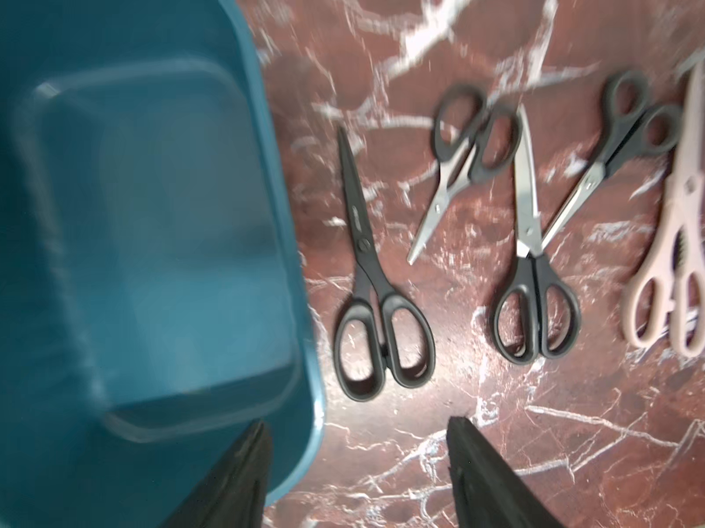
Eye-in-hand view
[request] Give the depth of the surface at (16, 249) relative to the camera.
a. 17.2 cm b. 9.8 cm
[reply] a.
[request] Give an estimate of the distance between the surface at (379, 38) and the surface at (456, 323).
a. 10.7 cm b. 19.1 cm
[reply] b.
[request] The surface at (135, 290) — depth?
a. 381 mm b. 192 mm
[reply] b.
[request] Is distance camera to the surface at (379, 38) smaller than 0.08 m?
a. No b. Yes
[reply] a.
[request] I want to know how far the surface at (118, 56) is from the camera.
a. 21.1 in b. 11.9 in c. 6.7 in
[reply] c.
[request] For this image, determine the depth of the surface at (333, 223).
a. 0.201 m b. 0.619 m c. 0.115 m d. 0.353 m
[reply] a.
